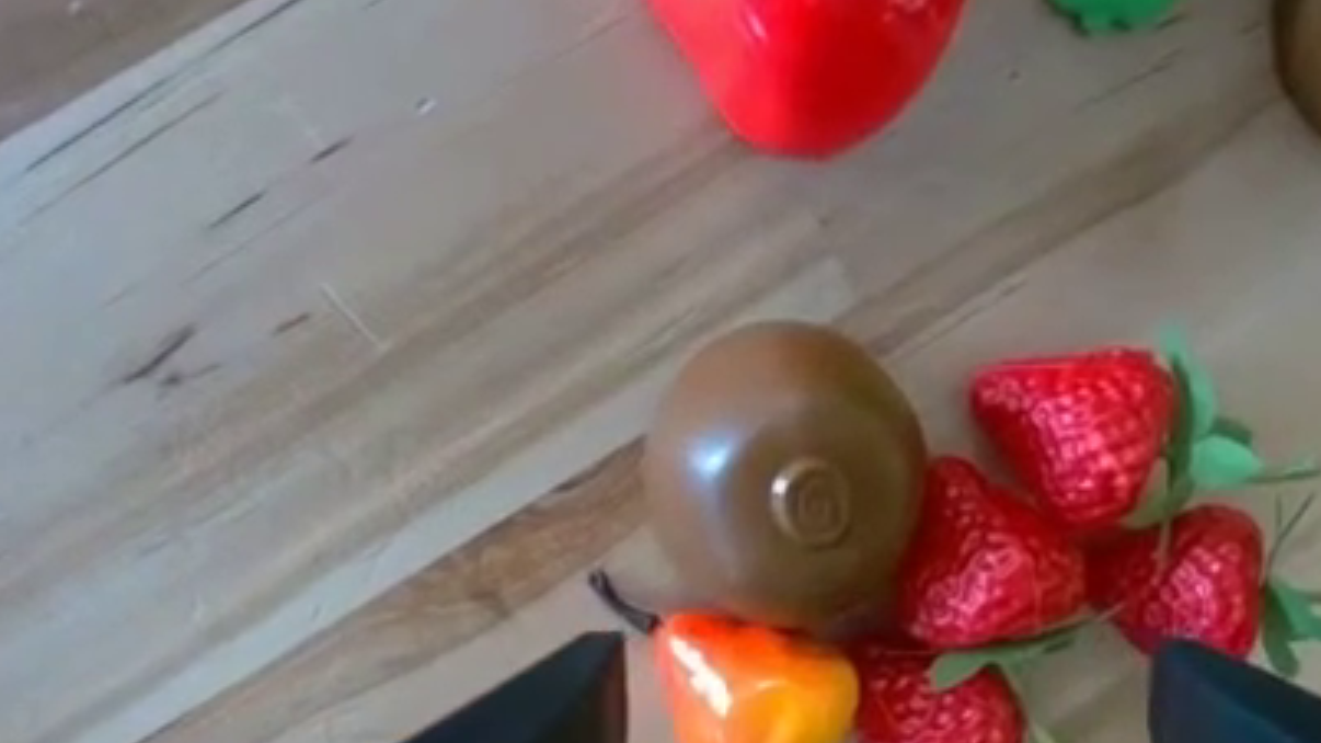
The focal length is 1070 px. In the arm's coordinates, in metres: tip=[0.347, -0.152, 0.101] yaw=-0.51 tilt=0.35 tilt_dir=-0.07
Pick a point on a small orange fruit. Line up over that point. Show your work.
Small orange fruit: at (750, 705)
Going straight down, the gripper lands at: (732, 557)
Offset right in the image ≈ 0.004 m
Offset up in the image ≈ -0.025 m
Image right, in the arm's axes = (cos(yaw), sin(yaw)) = (cos(-0.51), sin(-0.51)) = (0.873, -0.488)
Image up, in the arm's axes = (-sin(yaw), cos(yaw)) = (0.488, 0.873)
Move = offset right · image right + offset up · image up = 0.004 · (0.873, -0.488) + (-0.025) · (0.488, 0.873) = (-0.009, -0.024) m
Goal = tip + move = (0.347, -0.152) + (-0.009, -0.024) = (0.338, -0.176) m
Distance to move = √((-0.009)² + (-0.024)²) = 0.026 m
Already lined up (within 0.02 m)? 0.026 ≥ 0.02, so no
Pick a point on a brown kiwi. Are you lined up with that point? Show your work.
Brown kiwi: at (780, 475)
Going straight down, the gripper lands at: (732, 557)
Offset right in the image ≈ 0.007 m
Offset up in the image ≈ 0.013 m
Image right, in the arm's axes = (cos(yaw), sin(yaw)) = (cos(-0.51), sin(-0.51)) = (0.873, -0.488)
Image up, in the arm's axes = (-sin(yaw), cos(yaw)) = (0.488, 0.873)
Move = offset right · image right + offset up · image up = 0.007 · (0.873, -0.488) + 0.013 · (0.488, 0.873) = (0.012, 0.008) m
Goal = tip + move = (0.347, -0.152) + (0.012, 0.008) = (0.359, -0.144) m
Distance to move = √(0.012² + 0.008²) = 0.014 m
Lined up (within 0.02 m)? 0.014 < 0.02, so yes
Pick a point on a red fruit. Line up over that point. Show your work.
Red fruit: at (813, 14)
Going straight down, the gripper lands at: (732, 557)
Offset right in the image ≈ 0.013 m
Offset up in the image ≈ 0.079 m
Image right, in the arm's axes = (cos(yaw), sin(yaw)) = (cos(-0.51), sin(-0.51)) = (0.873, -0.488)
Image up, in the arm's axes = (-sin(yaw), cos(yaw)) = (0.488, 0.873)
Move = offset right · image right + offset up · image up = 0.013 · (0.873, -0.488) + 0.079 · (0.488, 0.873) = (0.050, 0.063) m
Goal = tip + move = (0.347, -0.152) + (0.050, 0.063) = (0.397, -0.089) m
Distance to move = √(0.050² + 0.063²) = 0.080 m
Already lined up (within 0.02 m)? 0.080 ≥ 0.02, so no
